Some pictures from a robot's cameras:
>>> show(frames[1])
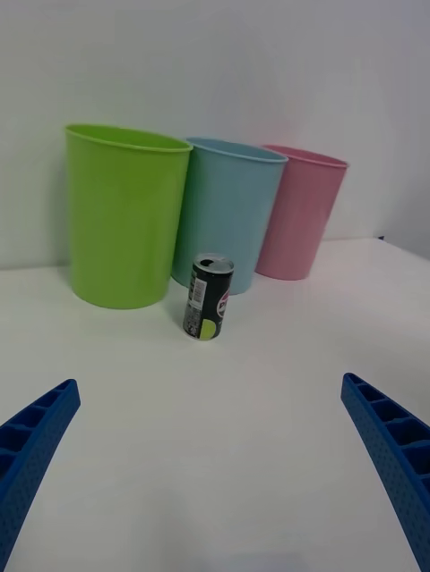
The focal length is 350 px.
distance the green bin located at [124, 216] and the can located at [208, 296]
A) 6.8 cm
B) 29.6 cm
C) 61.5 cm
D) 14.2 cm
D
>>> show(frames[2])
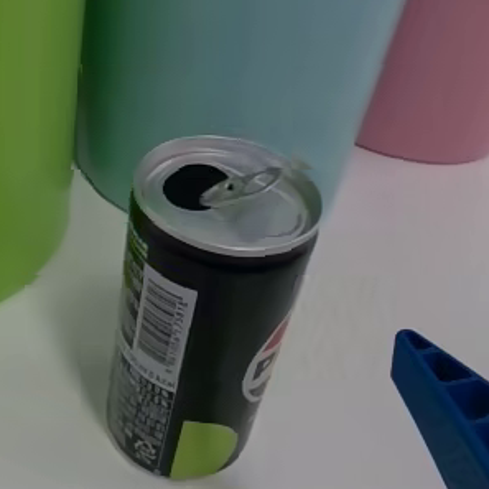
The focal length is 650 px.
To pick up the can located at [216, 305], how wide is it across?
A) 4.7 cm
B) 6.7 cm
A
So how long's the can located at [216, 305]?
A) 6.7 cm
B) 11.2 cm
B
